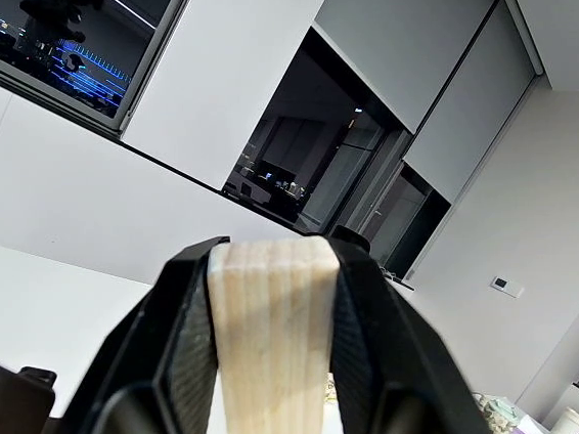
Distance of the spot at pixel <13, 319> from the lens?
(1) 965 mm
(2) 459 mm
(3) 103 mm
(4) 218 mm
2
Can you tell me which is farther away, the spot at pixel <134, 124> or the spot at pixel <29, 426>?
(1) the spot at pixel <134, 124>
(2) the spot at pixel <29, 426>
1
Checking: how far is the spot at pixel <31, 398> from my camera right now?
(1) 129 mm
(2) 84 mm
2
Looking at this photo, what's the depth of the spot at pixel <191, 321>?
(1) 29 mm
(2) 61 mm
2
Roughly how far is the spot at pixel <329, 313> from the spot at pixel <134, 124> in the actual scene?
(1) 1283 mm
(2) 460 mm
(3) 768 mm
(4) 2145 mm
1
Camera-to-spot at pixel <350, 250> range?
(1) 154 mm
(2) 42 mm
(3) 81 mm
(4) 295 mm
3
How far is the spot at pixel <350, 250> to the spot at pixel <191, 321>?
(1) 65 mm
(2) 100 mm
(3) 27 mm
(4) 42 mm
4
